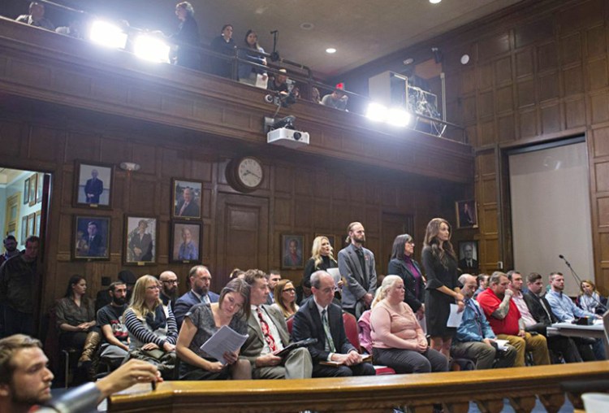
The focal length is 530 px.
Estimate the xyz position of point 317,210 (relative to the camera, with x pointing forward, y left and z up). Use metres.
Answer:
(9.46, -0.22, -0.06)

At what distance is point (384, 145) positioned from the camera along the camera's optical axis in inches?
366

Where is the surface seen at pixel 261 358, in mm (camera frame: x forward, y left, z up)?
(3846, 308, -1099)

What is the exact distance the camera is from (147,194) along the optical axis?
24.4ft

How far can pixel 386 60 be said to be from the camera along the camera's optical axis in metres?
12.8

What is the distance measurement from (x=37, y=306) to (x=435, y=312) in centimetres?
477

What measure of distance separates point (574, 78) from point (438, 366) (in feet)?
24.8

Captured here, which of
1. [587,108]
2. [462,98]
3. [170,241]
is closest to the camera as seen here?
[170,241]

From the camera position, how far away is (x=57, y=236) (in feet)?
21.6

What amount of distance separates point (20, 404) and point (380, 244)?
8.91m

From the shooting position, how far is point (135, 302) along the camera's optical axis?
15.9ft

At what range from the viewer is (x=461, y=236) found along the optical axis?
36.5 feet

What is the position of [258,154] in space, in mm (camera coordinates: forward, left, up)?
(8516, 733, 837)

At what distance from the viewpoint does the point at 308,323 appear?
4.04 meters

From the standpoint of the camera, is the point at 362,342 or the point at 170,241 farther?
the point at 170,241

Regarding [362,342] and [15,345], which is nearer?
[15,345]

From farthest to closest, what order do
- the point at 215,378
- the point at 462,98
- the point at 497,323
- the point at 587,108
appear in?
the point at 462,98
the point at 587,108
the point at 497,323
the point at 215,378

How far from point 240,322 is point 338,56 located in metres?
10.1

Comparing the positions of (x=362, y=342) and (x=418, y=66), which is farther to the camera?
(x=418, y=66)

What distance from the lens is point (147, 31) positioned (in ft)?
21.8

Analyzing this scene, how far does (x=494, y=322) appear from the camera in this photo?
19.6 ft

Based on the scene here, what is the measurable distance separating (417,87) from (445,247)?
7049 millimetres

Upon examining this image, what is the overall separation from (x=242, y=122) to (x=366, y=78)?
6.58 meters
